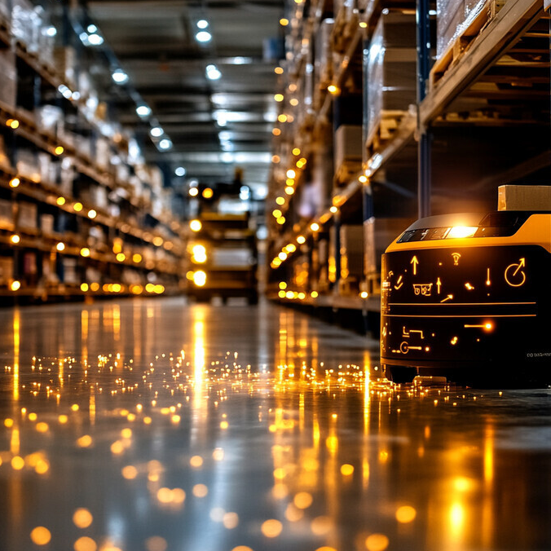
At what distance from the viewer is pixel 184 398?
274 cm

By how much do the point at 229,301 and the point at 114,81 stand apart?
702 cm

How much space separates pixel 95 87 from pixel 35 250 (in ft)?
30.3

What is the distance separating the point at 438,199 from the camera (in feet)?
18.4

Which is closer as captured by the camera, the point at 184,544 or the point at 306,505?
the point at 184,544

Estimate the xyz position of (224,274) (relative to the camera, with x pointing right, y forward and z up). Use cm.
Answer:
(-121, 1901, 3)

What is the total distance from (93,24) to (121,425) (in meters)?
18.2

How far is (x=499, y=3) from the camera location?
10.8ft

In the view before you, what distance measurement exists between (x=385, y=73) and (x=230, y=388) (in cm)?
305

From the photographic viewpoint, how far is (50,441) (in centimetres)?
197

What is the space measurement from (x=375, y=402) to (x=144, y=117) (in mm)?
24910

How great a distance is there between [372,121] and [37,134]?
10145 mm

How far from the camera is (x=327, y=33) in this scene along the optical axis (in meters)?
8.35

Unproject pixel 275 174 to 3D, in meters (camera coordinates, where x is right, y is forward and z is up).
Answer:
(0.01, 21.24, 2.69)

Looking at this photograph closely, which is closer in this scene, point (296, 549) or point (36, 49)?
point (296, 549)

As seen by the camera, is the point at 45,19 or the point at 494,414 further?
the point at 45,19

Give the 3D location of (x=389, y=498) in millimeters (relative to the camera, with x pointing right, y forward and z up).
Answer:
(199, 1398, -391)

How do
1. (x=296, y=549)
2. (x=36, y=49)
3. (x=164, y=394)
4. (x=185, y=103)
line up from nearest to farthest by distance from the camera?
1. (x=296, y=549)
2. (x=164, y=394)
3. (x=36, y=49)
4. (x=185, y=103)

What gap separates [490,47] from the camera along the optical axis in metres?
3.21

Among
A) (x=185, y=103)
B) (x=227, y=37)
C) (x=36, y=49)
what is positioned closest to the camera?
(x=36, y=49)

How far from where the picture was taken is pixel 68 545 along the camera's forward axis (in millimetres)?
1157

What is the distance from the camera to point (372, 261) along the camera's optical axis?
607cm

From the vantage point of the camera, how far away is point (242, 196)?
2065 centimetres
